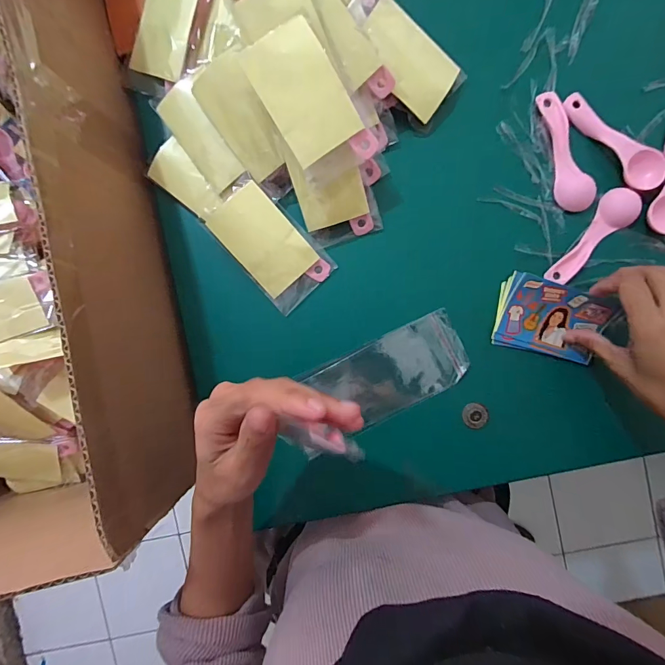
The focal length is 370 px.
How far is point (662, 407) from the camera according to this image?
27.0 cm

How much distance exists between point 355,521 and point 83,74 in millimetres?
463

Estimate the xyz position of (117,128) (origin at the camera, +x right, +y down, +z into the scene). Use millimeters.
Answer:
(-196, -186, 337)

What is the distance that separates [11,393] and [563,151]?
2.021 ft

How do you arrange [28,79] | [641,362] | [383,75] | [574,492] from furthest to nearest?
[574,492]
[383,75]
[641,362]
[28,79]

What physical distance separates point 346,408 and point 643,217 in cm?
35.0

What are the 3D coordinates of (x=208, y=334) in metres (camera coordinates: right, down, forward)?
(-0.121, 0.002, 0.358)

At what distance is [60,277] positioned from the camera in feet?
0.760

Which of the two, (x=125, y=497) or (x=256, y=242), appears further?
(x=256, y=242)

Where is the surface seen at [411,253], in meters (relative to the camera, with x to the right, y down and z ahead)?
(0.078, -0.078, 0.363)

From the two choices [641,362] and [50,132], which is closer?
[50,132]

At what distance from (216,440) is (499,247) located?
1.014 ft

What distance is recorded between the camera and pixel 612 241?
1.143 feet

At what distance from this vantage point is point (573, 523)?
1.092 m

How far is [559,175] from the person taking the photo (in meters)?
0.346

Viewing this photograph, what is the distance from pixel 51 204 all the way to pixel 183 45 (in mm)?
211

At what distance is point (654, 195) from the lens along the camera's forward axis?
334 mm

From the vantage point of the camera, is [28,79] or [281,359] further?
[281,359]

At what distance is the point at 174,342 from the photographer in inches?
13.77

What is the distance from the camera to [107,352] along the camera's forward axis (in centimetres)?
25.9

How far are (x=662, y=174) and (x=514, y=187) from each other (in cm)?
12.8

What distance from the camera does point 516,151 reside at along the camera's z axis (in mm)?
348

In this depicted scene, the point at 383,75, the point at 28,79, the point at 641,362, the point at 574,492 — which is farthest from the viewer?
the point at 574,492
